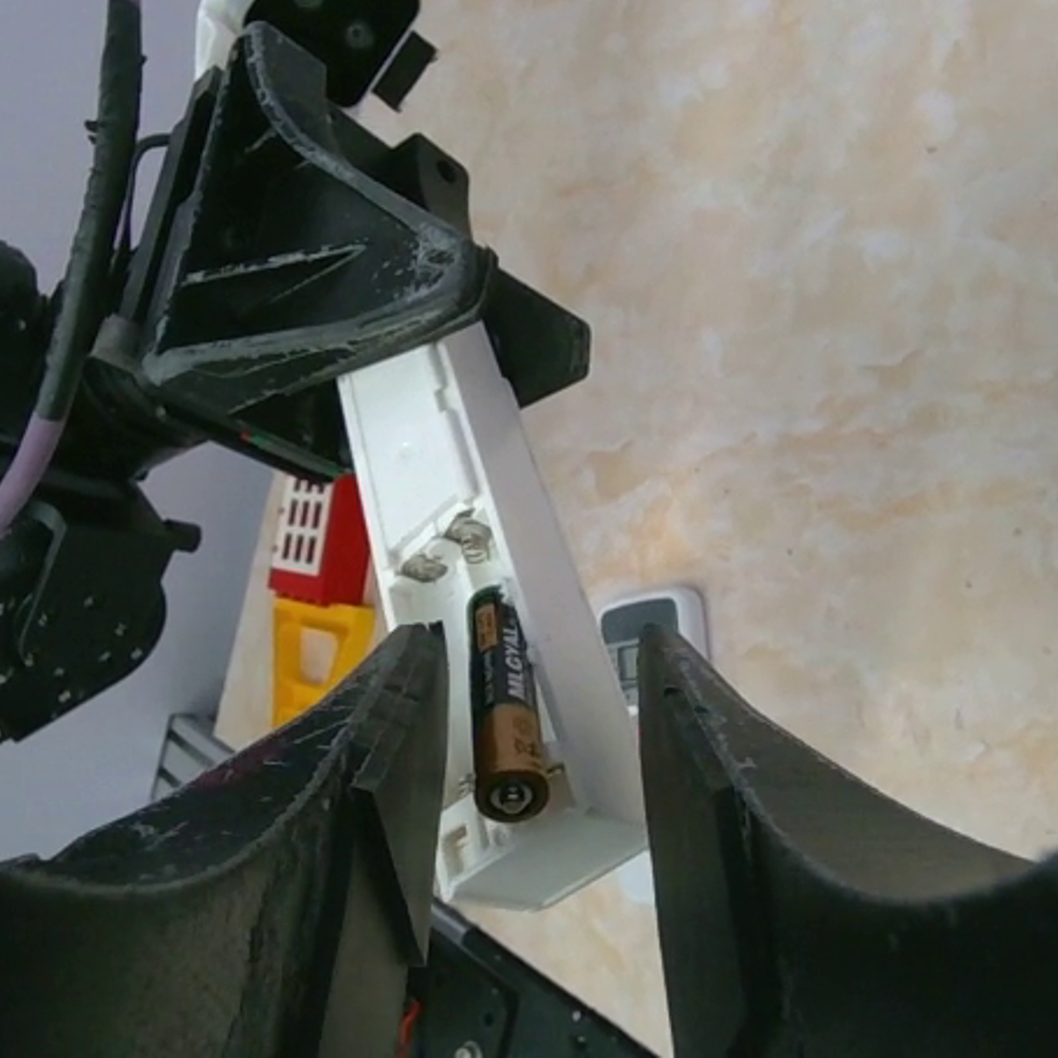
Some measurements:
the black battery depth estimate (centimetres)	13.4
